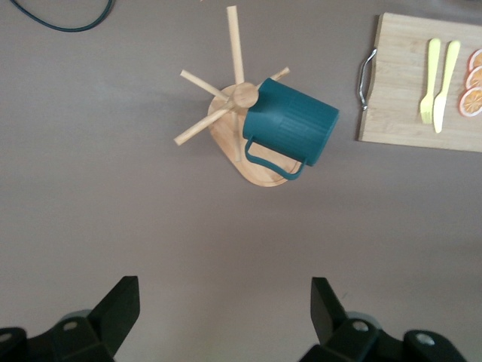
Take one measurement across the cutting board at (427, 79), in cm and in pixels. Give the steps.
Physical span ≈ 23.8 cm
Endpoints: (420, 145), (434, 19)
Span in pixels = √((434 − 420)² + (145 − 19)²) = 127 px
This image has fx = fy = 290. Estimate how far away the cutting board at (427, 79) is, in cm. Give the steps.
Distance from the camera = focal length × physical span ÷ span in pixels = 290 × 23.8 ÷ 127 = 54.3 cm
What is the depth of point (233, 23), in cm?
28.8
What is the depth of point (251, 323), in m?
0.673
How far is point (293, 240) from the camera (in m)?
0.638
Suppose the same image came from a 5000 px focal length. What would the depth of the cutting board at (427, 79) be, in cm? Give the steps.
Distance from the camera = focal length × physical span ÷ span in pixels = 5000 × 23.8 ÷ 127 = 937.0 cm
